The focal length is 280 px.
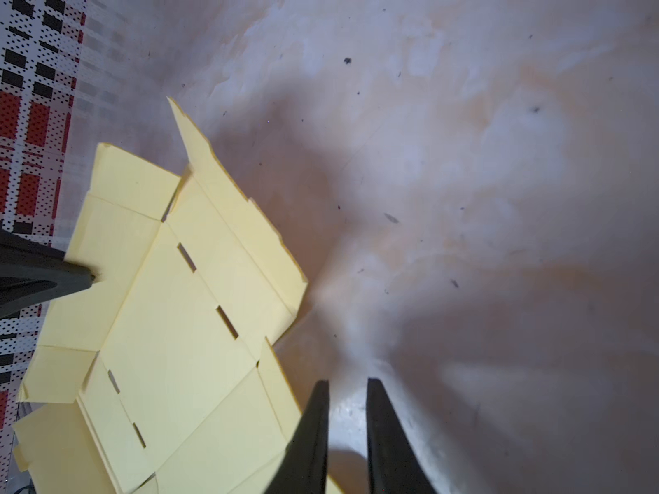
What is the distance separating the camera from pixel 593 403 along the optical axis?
0.235 feet

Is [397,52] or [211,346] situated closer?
[397,52]

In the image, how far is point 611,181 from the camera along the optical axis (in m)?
0.07

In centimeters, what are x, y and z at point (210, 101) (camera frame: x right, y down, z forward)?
(-8.7, -10.1, 20.7)

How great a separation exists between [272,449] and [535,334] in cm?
12.7

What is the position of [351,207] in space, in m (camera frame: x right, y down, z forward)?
(0.010, -0.017, 0.124)

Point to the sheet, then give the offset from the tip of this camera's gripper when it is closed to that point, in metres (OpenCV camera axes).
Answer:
(165,334), offset (-0.110, 0.005, 0.092)

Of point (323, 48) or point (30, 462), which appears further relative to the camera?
point (30, 462)

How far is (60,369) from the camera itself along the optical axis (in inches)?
9.15

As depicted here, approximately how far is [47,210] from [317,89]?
64.0cm

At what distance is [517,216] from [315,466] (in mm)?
86

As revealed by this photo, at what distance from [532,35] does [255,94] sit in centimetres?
14.5

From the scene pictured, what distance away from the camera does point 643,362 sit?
0.07 m

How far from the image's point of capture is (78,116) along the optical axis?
1.495 ft

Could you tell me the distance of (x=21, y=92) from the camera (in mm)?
486

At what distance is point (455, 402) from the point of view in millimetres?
93

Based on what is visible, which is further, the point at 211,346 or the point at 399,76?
the point at 211,346

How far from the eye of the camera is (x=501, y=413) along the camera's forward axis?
8.5 cm
